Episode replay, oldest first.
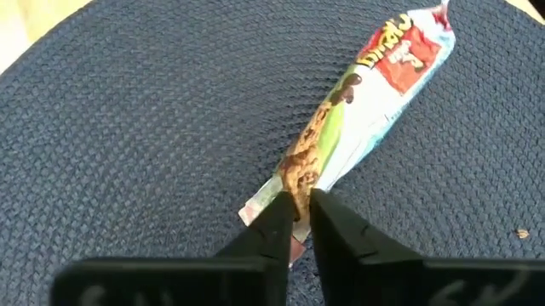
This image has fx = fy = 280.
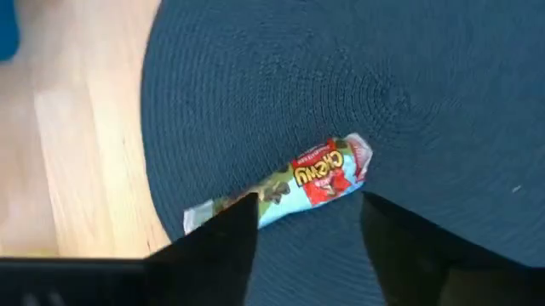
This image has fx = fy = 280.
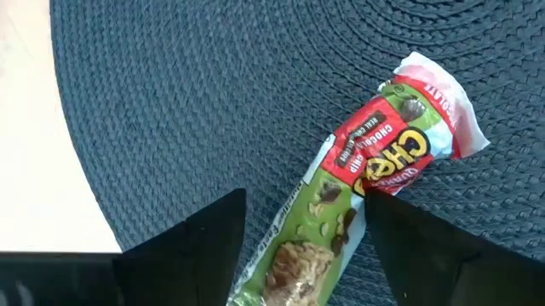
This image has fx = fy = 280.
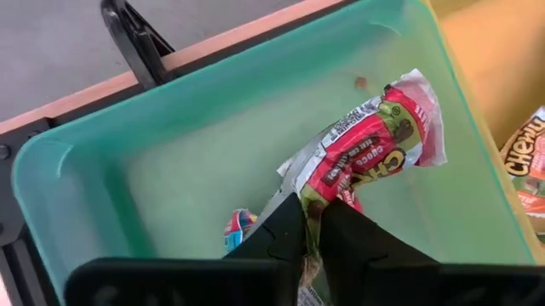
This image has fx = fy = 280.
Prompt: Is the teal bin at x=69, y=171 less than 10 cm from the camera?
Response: no

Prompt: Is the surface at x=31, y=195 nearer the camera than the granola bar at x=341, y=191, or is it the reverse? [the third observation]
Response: the granola bar at x=341, y=191

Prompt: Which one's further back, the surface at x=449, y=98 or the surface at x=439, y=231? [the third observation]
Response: the surface at x=449, y=98

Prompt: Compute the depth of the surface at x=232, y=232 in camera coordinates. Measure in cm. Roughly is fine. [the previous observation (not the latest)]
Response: 8 cm

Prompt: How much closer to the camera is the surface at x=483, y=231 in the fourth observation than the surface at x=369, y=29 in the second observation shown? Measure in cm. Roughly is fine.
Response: 3 cm

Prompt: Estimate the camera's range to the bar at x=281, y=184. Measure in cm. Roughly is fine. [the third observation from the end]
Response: 18 cm

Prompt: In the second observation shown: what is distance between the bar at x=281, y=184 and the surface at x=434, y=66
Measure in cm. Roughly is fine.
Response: 13 cm

